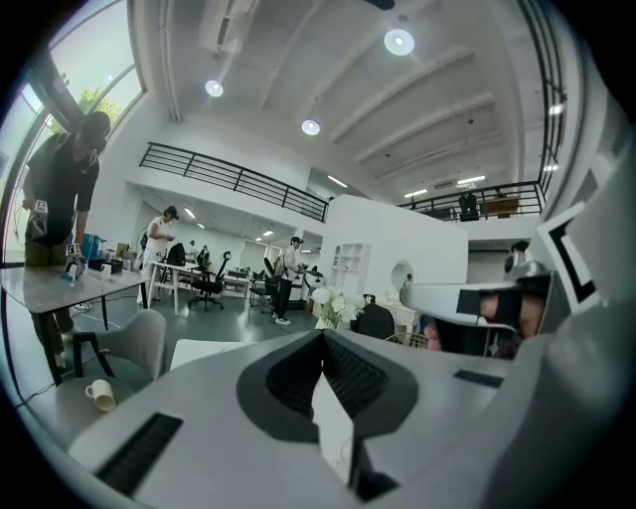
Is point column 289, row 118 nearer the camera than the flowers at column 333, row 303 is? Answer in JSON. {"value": false}
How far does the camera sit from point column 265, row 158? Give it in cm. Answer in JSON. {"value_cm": 414.4}
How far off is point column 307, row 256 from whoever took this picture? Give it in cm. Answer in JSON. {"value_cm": 825.1}
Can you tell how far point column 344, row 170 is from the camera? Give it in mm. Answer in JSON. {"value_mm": 5566}
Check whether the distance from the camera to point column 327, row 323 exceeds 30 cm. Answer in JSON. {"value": true}
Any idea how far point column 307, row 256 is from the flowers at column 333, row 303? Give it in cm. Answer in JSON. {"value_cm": 786.3}
